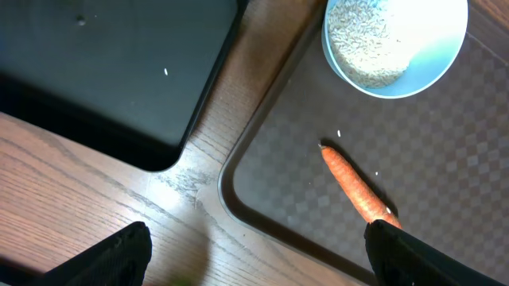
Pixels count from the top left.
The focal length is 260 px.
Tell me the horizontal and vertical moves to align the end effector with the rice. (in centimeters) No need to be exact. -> 10 cm to the right / 5 cm up
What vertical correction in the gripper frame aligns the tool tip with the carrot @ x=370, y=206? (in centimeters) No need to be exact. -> 10 cm down
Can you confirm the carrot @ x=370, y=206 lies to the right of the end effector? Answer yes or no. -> Yes
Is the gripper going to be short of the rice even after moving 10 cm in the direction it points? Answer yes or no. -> Yes
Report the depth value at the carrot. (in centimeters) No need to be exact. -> About 26 cm
